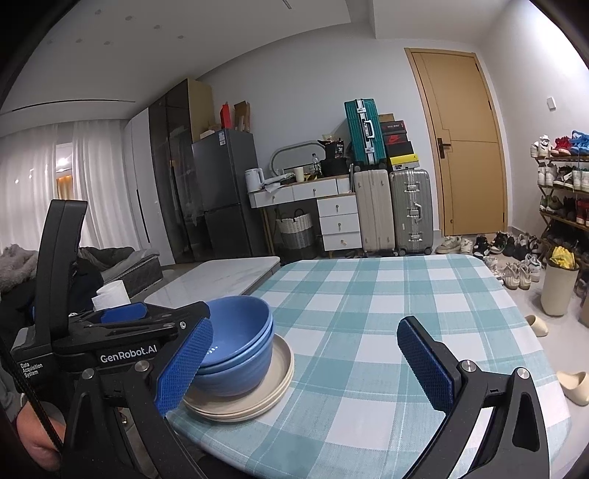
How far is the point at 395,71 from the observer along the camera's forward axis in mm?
1642

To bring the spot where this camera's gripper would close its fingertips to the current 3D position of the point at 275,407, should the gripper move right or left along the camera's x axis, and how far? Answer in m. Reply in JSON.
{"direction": "left", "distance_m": 0.042}

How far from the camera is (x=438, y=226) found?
2.108 metres

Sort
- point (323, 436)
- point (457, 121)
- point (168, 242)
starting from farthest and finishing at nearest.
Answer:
point (168, 242)
point (457, 121)
point (323, 436)

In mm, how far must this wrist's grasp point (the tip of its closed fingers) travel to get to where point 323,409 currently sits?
209

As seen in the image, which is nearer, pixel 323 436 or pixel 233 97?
pixel 323 436

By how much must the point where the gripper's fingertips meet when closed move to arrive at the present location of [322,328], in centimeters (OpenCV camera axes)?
(3.5, 10.7, 30.6)

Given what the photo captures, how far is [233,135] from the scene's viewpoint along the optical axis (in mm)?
1964

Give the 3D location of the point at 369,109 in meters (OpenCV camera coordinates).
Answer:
(0.544, -1.235, 1.556)

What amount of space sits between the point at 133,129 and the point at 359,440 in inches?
151.23

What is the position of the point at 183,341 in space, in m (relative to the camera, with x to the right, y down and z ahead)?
(-0.051, 0.036, 0.081)

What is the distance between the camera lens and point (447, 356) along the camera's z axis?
7.0 centimetres

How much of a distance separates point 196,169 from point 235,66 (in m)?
1.520

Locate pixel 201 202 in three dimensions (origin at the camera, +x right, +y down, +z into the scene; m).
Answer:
(-1.146, -0.596, 2.284)

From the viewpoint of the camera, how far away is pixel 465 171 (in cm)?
181.4

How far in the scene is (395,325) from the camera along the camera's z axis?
1.287 ft

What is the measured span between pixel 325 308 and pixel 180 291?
814 millimetres

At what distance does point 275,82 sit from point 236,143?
930mm

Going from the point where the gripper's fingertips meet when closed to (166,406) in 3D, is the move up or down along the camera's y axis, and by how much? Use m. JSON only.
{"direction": "down", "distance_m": 0.018}

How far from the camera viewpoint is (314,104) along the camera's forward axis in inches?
79.64

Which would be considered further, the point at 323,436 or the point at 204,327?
the point at 323,436

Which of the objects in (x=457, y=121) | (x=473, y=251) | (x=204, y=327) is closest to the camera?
(x=204, y=327)

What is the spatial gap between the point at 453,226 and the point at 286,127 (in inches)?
83.07

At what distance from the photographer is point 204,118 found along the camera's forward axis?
216.9 cm

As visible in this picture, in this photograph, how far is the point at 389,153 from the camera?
1.710 meters

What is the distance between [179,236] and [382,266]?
104.48 inches

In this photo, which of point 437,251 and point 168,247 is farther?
point 168,247
